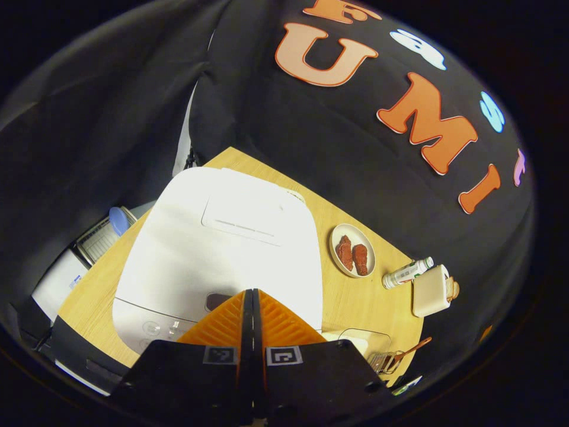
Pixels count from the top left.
### The surface at 131,127 from the surface at 391,134, distance? (in cm) A rough figure will do.
94 cm

### The surface at 202,357 from the surface at 362,291, distance? (in cm) A rough figure will do.
57 cm

### The surface at 331,177 from the surface at 232,83, distance? (in cm) A rough figure will do.
62 cm

